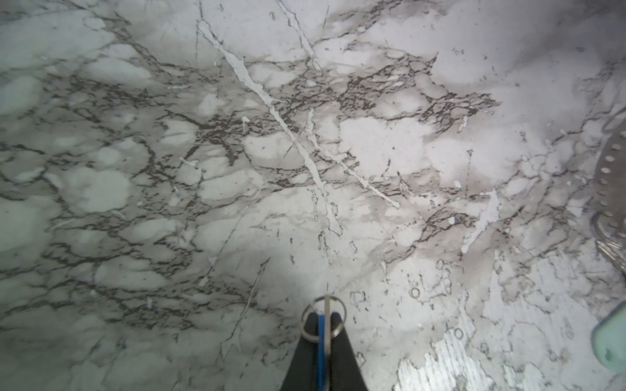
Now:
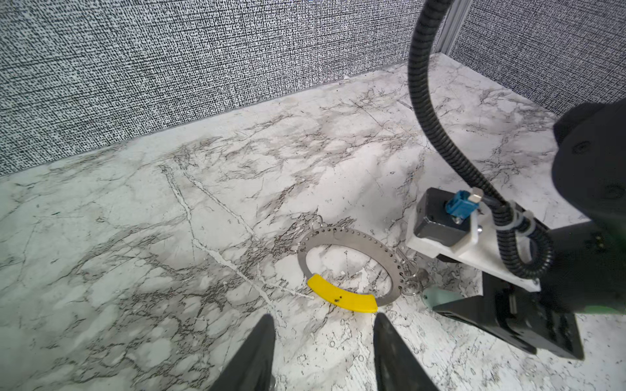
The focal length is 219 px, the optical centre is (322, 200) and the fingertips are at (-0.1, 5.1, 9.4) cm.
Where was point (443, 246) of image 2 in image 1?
out of view
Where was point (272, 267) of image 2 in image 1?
[336, 127]
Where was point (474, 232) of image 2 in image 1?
out of view
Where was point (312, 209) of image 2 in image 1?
[426, 55]
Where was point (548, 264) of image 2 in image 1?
out of view
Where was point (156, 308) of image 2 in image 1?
[111, 114]
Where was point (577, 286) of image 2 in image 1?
out of view
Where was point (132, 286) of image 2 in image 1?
[73, 60]
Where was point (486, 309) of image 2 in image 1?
out of view
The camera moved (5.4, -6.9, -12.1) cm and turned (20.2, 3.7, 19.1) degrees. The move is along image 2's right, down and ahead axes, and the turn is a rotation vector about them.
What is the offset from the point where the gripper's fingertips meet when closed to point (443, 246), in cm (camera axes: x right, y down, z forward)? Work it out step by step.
In image 1: out of view, so can't triangulate
Depth by eye ≈ 16.6 cm
Right of the camera ≈ 9.2 cm
Down from the camera ≈ 3.2 cm
Offset = (right, down, depth) − fingertips = (9.2, 3.2, 16.6) − (-0.1, 5.1, 9.4) = (9.3, -1.9, 7.2) cm
Between the fingers? no
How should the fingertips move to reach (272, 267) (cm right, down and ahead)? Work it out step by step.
In image 1: (336, 127)
Lens distortion: small, but non-square pixels can throw off triangulation
Depth by eye ≈ 26.6 cm
Right of the camera ≈ -6.0 cm
Down from the camera ≈ 7.6 cm
Offset = (right, down, depth) − fingertips = (-6.0, 7.6, 26.6) − (-0.1, 5.1, 9.4) = (-5.9, 2.5, 17.2) cm
Between the fingers? no
